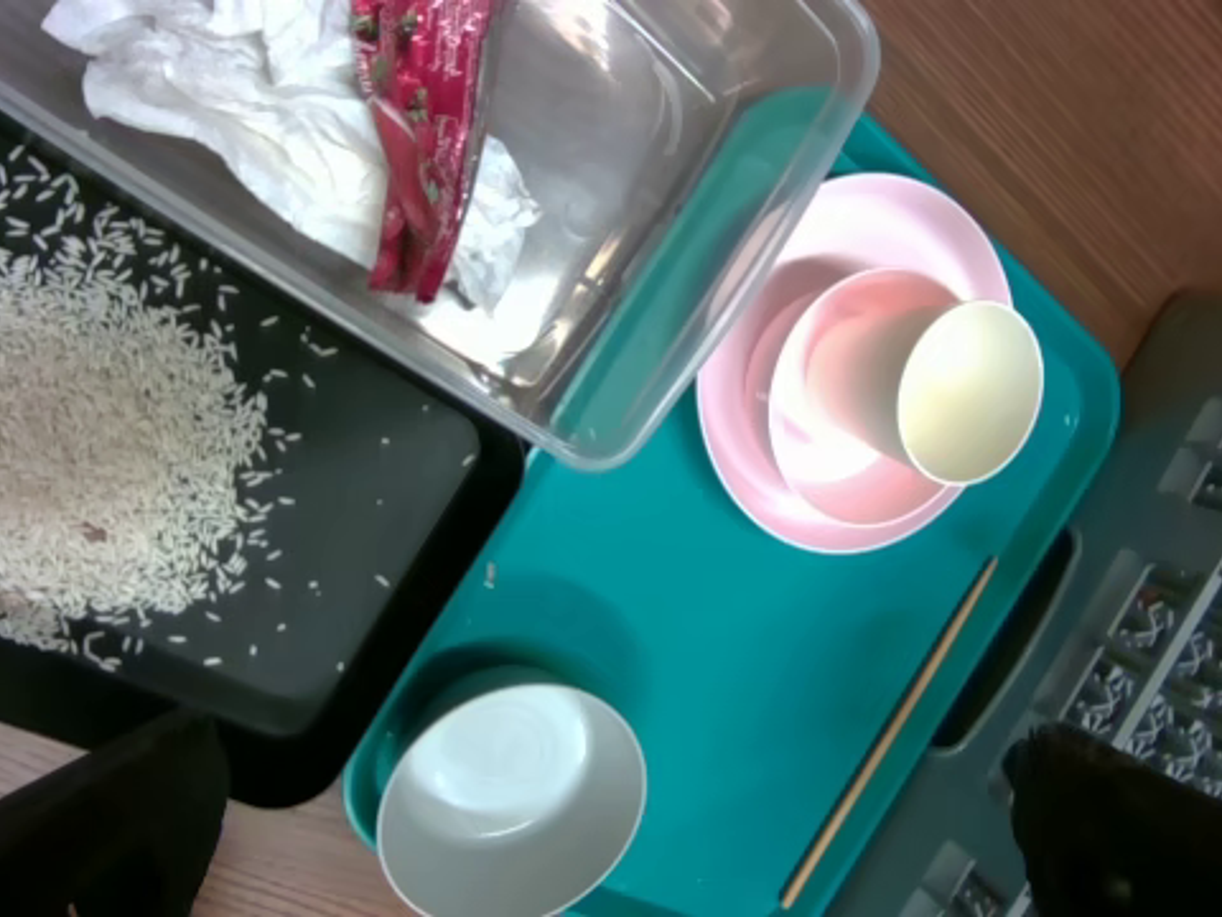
Please estimate how far the white napkin at x=222, y=75 lies from the cup at x=922, y=378. From the white napkin at x=222, y=75 to the cup at x=922, y=378 it is 27.9 cm.
Work out how long the cup at x=922, y=378 is. In real life, the cup at x=922, y=378 is about 10.0 cm long.
Planning a pinch grasp on the cup at x=922, y=378: how wide is it? The physical width of the cup at x=922, y=378 comes out to 6.4 cm.
